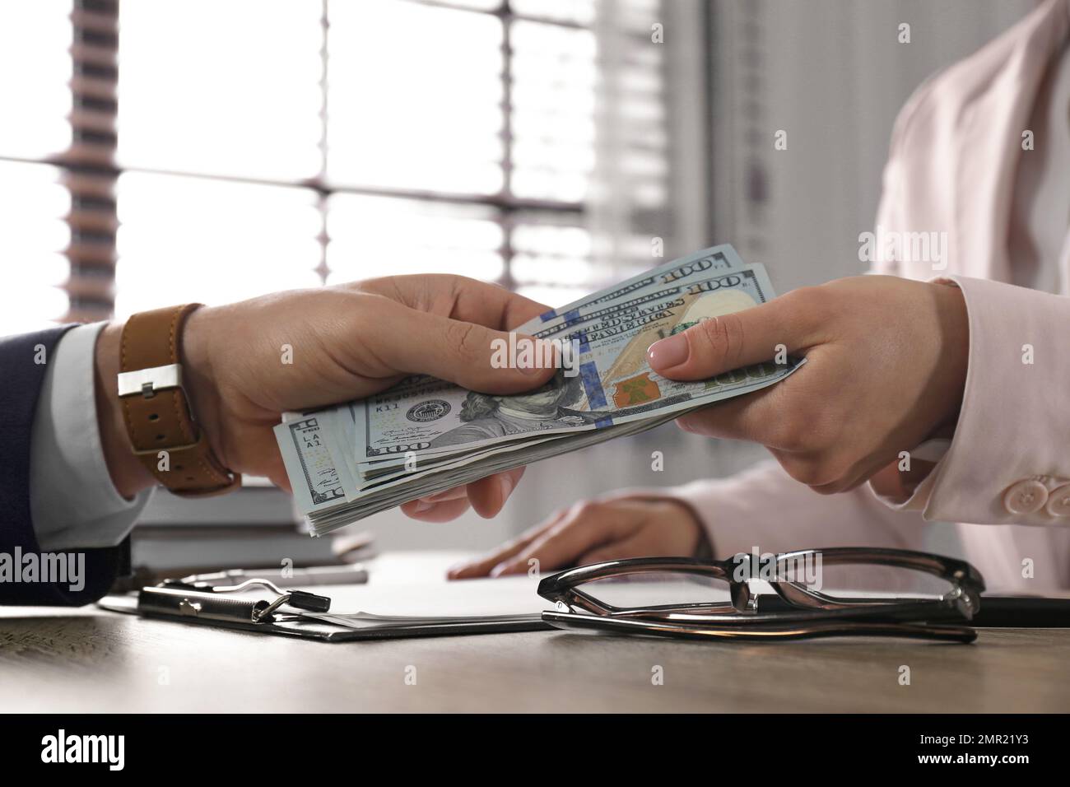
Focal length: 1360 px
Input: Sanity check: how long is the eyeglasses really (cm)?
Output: 12.3 cm
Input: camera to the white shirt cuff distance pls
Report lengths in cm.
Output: 47.8 cm
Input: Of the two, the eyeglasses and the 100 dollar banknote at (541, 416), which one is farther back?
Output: the 100 dollar banknote
